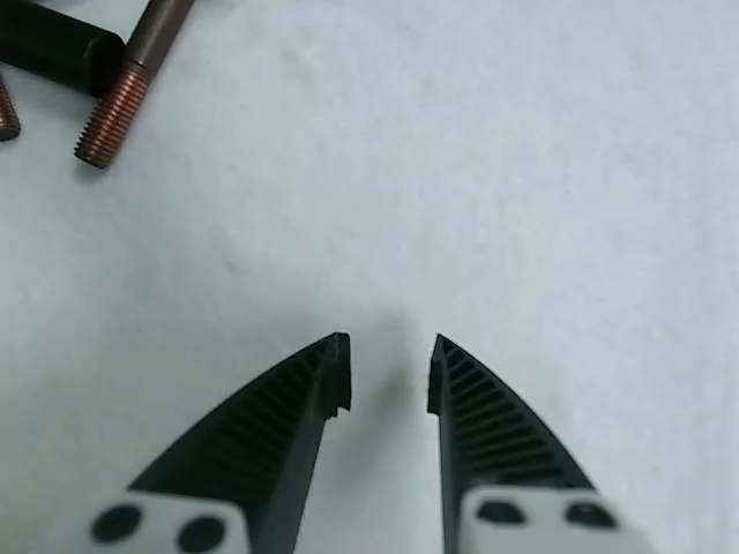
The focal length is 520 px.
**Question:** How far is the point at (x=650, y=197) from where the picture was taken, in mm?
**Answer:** 153

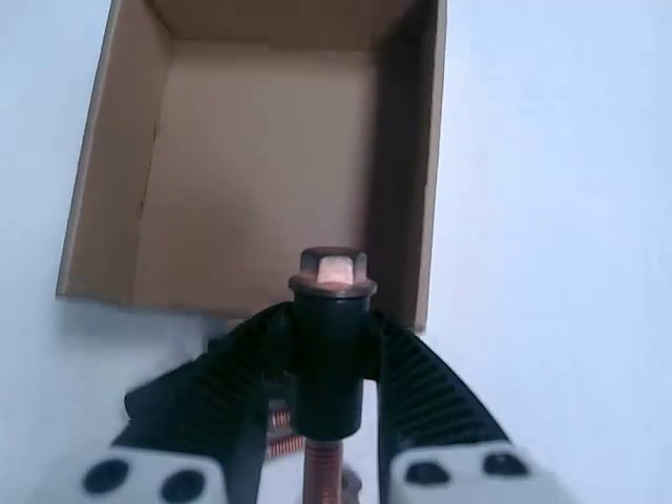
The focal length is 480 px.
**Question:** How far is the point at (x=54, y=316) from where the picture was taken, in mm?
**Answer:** 256

